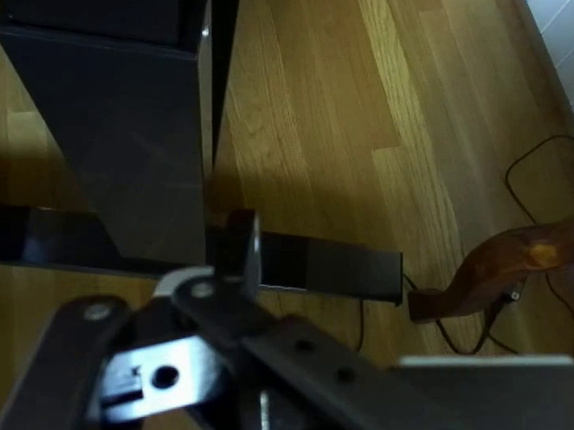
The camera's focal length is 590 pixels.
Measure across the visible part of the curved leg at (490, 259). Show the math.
Actual span ≈ 6.0 cm
Edges: (482, 242), (506, 291)
Apparent span = √((506 − 482)² + (291 − 242)²) = 55 px
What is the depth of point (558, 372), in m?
0.094
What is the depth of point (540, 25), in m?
1.142
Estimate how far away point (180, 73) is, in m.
0.323
